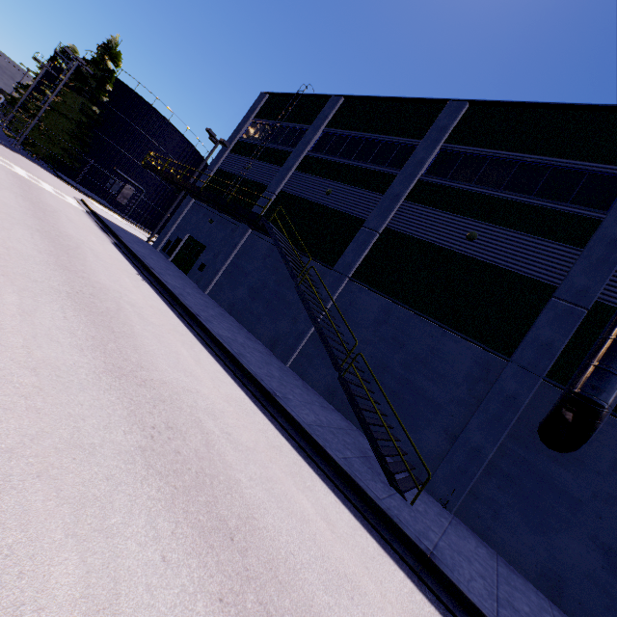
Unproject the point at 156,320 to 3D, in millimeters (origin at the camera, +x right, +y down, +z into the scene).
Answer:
(-4557, 362, 9258)

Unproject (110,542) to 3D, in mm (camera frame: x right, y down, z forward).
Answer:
(-1784, 2105, 2777)

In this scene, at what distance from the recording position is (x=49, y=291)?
21.5ft

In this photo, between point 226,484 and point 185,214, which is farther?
point 185,214

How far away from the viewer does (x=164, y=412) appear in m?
5.16

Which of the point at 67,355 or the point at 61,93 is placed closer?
the point at 67,355

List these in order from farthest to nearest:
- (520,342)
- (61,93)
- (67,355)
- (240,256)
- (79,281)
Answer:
(61,93) → (240,256) → (520,342) → (79,281) → (67,355)

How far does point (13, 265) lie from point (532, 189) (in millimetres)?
16184

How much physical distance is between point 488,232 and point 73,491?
44.8 ft

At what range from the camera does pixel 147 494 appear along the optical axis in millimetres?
3484

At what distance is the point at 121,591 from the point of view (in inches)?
98.2

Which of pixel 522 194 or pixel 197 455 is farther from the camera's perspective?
pixel 522 194

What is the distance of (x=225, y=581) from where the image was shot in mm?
3121

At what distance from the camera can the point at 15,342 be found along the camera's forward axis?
14.5 feet

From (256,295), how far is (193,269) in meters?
6.51

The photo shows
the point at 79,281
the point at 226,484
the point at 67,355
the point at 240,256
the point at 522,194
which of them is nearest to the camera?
the point at 226,484

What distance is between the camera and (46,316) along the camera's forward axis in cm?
556

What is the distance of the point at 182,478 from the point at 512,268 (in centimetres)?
1193

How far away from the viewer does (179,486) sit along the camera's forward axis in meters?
3.89

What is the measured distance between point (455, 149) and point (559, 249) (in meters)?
6.51

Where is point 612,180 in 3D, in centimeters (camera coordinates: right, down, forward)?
(1045, -439, 1060)

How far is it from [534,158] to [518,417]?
9.89 meters

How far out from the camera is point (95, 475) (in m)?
3.29
